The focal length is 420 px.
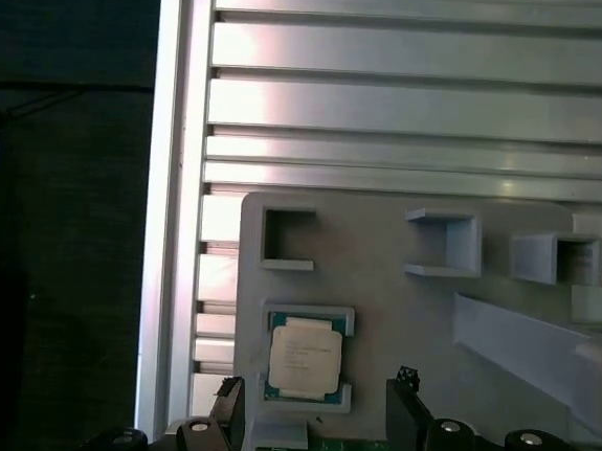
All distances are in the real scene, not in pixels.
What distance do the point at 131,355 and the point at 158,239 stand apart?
3.126 ft

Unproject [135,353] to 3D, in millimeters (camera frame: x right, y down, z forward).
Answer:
(-442, 342, 1092)

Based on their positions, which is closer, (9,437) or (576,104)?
(576,104)

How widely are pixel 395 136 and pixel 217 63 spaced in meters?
0.131

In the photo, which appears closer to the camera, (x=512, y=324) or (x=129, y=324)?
(x=512, y=324)

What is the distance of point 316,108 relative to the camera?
0.923 feet

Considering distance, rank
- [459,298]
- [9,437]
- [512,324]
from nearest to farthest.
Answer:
[512,324], [459,298], [9,437]

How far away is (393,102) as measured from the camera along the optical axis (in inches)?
11.09

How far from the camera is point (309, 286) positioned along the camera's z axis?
0.889 feet

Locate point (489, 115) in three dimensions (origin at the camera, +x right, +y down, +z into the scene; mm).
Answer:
(127, -74, 282)

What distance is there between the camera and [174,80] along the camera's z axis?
0.279 metres

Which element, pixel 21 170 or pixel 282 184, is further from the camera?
pixel 21 170

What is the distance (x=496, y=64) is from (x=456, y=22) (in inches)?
1.55

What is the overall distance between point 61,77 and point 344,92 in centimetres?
114.8

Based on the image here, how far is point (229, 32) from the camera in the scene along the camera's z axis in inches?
11.15

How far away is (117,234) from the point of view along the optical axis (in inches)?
43.59

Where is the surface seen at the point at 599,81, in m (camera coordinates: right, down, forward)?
(0.202, -0.098, 0.283)

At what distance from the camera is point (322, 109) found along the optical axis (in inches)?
11.07

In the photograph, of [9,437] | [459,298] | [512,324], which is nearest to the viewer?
[512,324]

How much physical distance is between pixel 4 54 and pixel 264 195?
1273 millimetres

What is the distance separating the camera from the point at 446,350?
270 mm

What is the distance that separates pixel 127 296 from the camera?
109.9 cm

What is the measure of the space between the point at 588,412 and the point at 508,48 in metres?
0.238
